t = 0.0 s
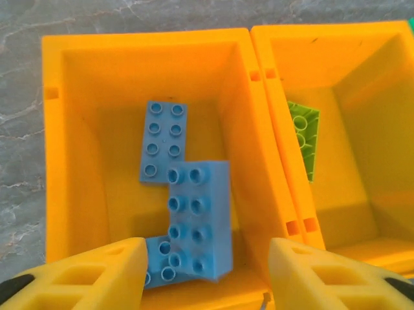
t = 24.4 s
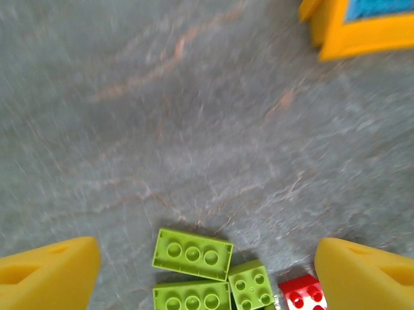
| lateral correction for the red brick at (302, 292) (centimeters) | right by 7.9 |
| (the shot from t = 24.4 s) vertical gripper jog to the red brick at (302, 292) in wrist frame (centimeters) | down by 12.1 |
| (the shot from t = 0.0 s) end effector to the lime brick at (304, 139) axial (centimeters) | 12.1 |
